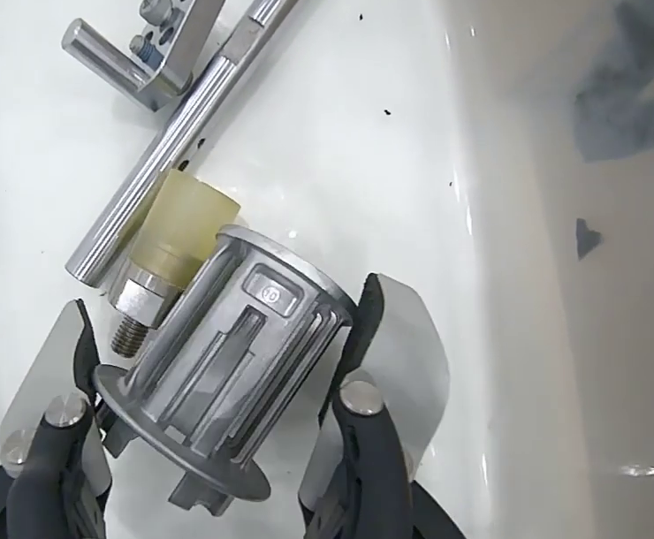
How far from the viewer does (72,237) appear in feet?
0.456

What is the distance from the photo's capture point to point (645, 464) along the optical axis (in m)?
0.138

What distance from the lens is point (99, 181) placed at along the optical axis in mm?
141

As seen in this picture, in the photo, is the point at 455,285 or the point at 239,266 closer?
the point at 239,266

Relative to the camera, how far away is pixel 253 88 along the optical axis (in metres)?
0.148

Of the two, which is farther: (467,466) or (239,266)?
(467,466)

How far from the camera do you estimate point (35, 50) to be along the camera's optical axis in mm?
143

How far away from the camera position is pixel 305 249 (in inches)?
5.74

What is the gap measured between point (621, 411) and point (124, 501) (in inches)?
6.32

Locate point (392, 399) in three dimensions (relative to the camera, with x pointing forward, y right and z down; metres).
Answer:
(0.092, 0.013, 0.027)

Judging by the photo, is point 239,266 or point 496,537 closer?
point 239,266

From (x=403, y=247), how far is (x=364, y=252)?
0.012m

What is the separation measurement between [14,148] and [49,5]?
0.182 ft

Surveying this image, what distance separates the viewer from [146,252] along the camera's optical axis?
0.389 ft

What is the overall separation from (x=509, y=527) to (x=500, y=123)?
128 mm

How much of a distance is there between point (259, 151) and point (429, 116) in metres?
0.056

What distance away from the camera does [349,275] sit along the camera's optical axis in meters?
0.146

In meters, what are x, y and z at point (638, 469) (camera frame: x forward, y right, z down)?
(0.139, 0.091, 0.059)

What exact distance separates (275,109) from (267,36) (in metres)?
0.023

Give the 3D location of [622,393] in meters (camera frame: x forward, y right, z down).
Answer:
(0.139, 0.084, 0.036)

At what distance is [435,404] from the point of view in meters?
0.094
